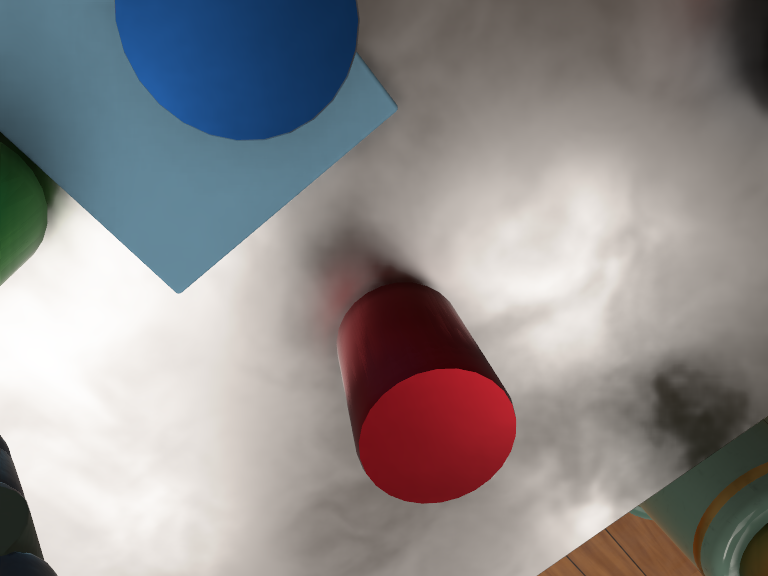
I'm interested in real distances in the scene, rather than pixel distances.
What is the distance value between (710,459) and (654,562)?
55.05 inches

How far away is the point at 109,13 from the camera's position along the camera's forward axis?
0.780 feet

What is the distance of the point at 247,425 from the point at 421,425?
0.123 metres

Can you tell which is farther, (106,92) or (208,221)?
(208,221)

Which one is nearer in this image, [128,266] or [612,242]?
[128,266]

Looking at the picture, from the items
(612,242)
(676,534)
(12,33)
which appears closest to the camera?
(12,33)

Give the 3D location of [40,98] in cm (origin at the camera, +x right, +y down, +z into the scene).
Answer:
(-13.4, -7.4, 24.5)

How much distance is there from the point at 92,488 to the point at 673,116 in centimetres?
34.9

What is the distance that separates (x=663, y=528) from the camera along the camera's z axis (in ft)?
2.236

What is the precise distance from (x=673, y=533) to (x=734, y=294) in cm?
41.4

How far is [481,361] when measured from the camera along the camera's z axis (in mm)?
252

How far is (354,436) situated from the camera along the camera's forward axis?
250 millimetres

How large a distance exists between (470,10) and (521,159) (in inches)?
2.79

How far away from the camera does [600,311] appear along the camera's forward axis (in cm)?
33.8

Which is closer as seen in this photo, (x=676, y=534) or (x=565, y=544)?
(x=565, y=544)

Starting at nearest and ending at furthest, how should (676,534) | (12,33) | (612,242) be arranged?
(12,33) → (612,242) → (676,534)

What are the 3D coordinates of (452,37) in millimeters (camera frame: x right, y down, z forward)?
(30, -109, 272)

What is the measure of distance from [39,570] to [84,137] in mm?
235

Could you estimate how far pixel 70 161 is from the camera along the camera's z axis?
256 millimetres

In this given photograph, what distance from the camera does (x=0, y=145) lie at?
25.7cm

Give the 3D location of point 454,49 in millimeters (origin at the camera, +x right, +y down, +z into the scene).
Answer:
(31, -104, 274)

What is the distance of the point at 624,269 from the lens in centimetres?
33.1

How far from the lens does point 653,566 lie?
1.803m
